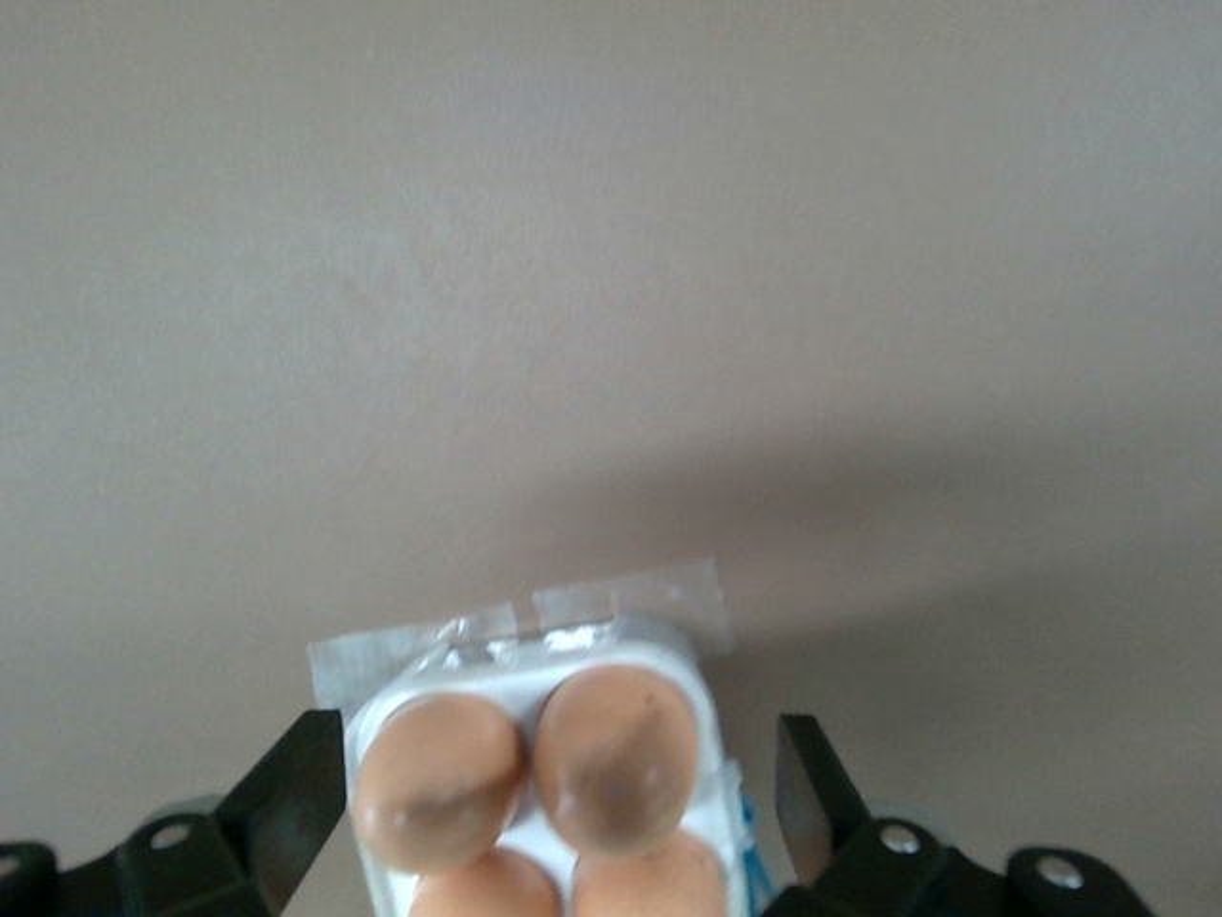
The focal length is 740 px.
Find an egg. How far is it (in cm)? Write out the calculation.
Pixel: (443, 768)
Endpoints: (370, 745), (507, 821)
Apparent size = sqrt((507 - 370)^2 + (821 - 745)^2) = 157 px
Actual size: about 3.9 cm
Distance = focal length * actual size / apparent size = 740 * 3.9 / 157 = 18.4 cm
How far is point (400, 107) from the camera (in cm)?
21.7
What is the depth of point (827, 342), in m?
0.217
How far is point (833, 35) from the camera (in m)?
0.209
